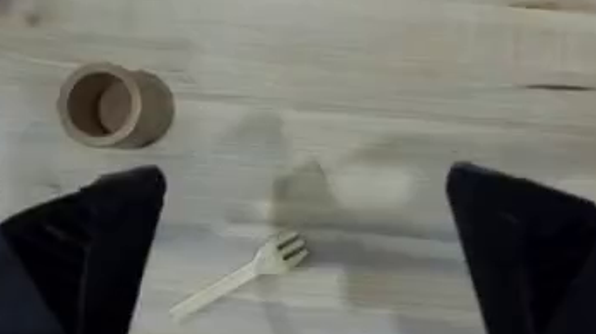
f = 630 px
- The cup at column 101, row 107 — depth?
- The depth is 45.8 cm.
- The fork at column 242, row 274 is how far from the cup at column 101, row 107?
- 16.2 cm or so.
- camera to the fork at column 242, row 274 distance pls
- The camera is 47.2 cm from the fork at column 242, row 274.
